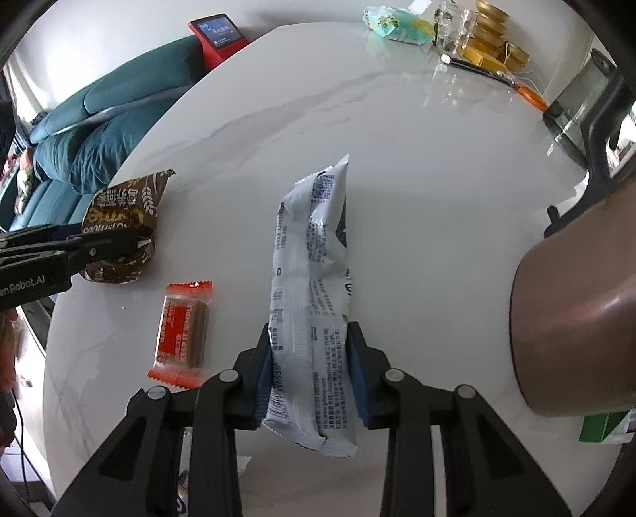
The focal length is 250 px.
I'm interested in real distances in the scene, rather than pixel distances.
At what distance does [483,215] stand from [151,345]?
0.256 meters

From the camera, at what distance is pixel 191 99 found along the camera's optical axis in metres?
0.236

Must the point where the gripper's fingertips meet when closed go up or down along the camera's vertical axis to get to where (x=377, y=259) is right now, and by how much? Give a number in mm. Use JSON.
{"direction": "up", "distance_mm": 41}

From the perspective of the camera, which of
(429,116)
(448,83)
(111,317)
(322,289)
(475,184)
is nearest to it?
(322,289)

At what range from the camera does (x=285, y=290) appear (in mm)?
107

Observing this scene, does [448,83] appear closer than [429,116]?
No

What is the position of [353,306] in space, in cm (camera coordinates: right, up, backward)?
(2.4, -2.2, -13.4)

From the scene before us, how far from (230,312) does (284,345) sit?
0.053m

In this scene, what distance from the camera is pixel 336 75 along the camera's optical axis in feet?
0.778

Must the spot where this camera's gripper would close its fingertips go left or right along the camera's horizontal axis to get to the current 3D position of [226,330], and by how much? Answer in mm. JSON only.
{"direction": "left", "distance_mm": 49}

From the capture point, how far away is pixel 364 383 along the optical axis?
73 millimetres

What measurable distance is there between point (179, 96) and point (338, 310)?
824mm

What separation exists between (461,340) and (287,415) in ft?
0.355

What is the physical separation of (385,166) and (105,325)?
247 millimetres

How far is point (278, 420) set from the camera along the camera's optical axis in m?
0.087

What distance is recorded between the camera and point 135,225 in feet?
0.431

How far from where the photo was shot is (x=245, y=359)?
87 mm

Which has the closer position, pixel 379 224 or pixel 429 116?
pixel 379 224

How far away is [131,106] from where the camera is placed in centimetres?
57.6

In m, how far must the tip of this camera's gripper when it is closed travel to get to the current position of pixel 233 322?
0.046

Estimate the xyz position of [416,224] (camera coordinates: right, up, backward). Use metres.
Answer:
(0.071, 0.028, -0.152)

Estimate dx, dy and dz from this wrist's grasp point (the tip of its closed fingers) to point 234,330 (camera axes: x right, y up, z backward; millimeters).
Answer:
(-44, 0, -1)

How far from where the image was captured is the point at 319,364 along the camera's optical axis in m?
0.092

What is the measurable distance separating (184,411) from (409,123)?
0.877 feet

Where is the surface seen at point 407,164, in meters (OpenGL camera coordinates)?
(0.077, 0.081, -0.173)

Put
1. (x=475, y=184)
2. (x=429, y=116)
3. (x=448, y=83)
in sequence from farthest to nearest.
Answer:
(x=448, y=83)
(x=429, y=116)
(x=475, y=184)

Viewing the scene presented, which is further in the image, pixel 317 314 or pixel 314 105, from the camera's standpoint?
pixel 314 105
